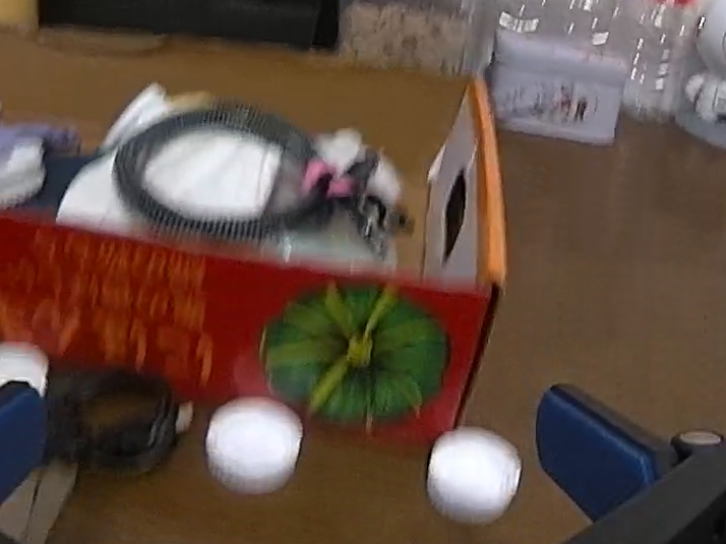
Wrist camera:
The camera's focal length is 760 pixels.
If you covered the left half of this photo with your hand, would most of the white round lid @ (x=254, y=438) still be visible?
No

Moving the white round lid which way, right or left, would make it more off-centre in the picture?
Left

